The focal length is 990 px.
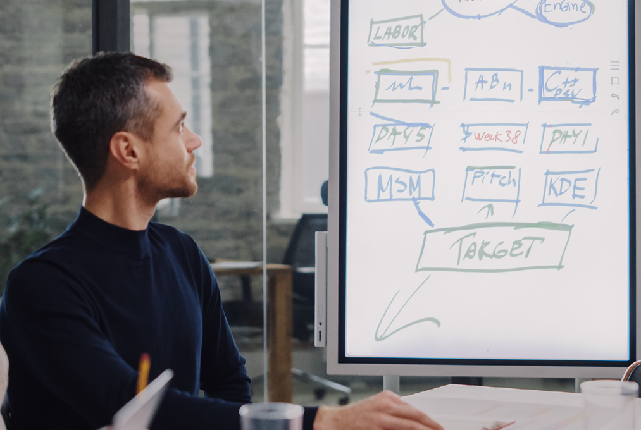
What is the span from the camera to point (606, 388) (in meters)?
1.27

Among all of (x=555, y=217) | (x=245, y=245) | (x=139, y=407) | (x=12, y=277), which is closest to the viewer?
(x=139, y=407)

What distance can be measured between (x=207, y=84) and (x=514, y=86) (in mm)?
3412

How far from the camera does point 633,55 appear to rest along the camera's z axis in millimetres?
2076

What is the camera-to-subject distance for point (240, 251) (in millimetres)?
5289

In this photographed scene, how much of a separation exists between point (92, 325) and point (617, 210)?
1.10 metres

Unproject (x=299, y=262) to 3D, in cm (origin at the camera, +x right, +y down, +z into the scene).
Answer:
(-11, 25, 516)

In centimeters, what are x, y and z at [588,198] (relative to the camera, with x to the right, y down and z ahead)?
(57, -3, 208)

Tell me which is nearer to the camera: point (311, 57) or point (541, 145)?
point (541, 145)

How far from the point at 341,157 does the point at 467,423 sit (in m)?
0.69

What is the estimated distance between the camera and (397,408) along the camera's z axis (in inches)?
59.9

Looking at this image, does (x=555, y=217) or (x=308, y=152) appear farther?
(x=308, y=152)

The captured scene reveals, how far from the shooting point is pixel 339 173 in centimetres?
215

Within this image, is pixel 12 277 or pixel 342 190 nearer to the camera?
pixel 12 277

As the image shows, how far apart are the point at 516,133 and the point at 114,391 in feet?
3.31

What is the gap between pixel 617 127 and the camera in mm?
2080

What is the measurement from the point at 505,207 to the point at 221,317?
66cm

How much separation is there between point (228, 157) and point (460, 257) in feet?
10.8

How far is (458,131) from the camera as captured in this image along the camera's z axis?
2.14 meters

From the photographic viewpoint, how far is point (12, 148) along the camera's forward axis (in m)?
5.20

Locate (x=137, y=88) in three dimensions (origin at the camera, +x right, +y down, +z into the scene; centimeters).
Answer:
(-37, -26, 206)

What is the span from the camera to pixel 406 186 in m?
2.14

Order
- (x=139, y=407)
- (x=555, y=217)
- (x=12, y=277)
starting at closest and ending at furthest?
(x=139, y=407) < (x=12, y=277) < (x=555, y=217)
